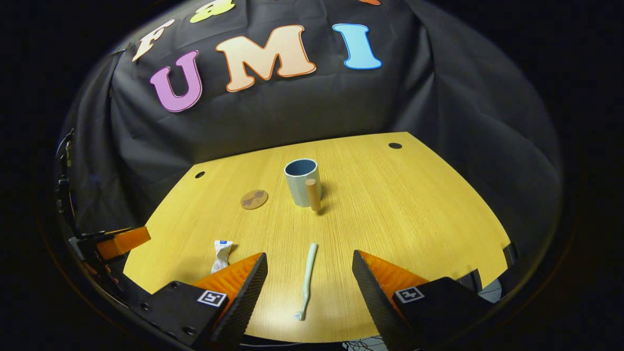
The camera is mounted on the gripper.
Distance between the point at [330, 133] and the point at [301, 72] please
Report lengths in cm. Roughly 32.8 centimetres in a straight line.
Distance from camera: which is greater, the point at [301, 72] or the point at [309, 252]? The farther one is the point at [301, 72].
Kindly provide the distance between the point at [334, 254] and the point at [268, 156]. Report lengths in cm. Roughly 51.9 centimetres.
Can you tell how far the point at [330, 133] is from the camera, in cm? It's about 72.1 centimetres away.
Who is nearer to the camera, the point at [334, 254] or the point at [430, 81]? The point at [334, 254], I think.
